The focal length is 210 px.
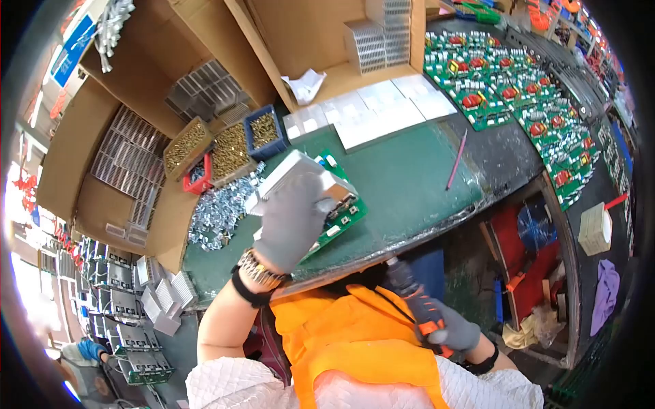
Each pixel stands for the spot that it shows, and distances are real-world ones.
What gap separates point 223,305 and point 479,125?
683 mm

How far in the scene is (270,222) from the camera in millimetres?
269

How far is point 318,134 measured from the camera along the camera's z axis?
0.517 m

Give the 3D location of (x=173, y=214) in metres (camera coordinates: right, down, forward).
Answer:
(-0.490, 0.056, 0.535)

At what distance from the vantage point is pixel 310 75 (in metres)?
0.580

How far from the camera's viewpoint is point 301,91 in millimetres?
534

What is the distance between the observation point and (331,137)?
506 mm

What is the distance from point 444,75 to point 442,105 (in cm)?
18.0

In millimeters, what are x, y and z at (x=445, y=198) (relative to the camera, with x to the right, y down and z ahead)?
(252, 4, 398)

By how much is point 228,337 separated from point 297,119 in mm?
513

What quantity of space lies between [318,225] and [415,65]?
577mm

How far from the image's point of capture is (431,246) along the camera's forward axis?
1026 millimetres

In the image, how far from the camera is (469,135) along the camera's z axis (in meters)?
0.431

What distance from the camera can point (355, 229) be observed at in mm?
424

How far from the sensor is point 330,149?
49.6 cm

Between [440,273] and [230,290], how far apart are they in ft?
1.653

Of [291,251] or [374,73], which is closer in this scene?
[291,251]

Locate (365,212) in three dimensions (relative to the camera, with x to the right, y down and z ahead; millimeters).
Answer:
(64, 26, 351)

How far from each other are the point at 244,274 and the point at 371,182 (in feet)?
1.030
